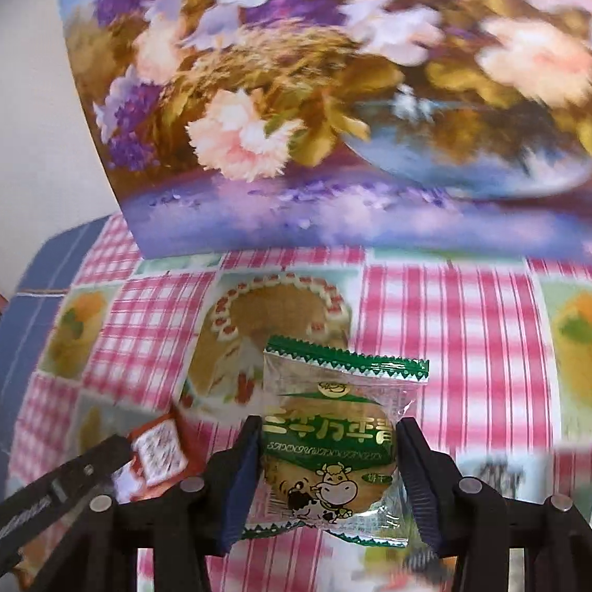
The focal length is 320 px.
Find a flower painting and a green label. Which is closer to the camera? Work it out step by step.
Flower painting: at (517, 113), depth ≈ 13.0 cm
Green label: at (311, 443), depth ≈ 9.5 cm
Comparison: 9.5 < 13.0
Closer: green label
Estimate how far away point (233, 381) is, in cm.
20.5
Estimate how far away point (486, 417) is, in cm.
16.0
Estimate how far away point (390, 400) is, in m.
0.104
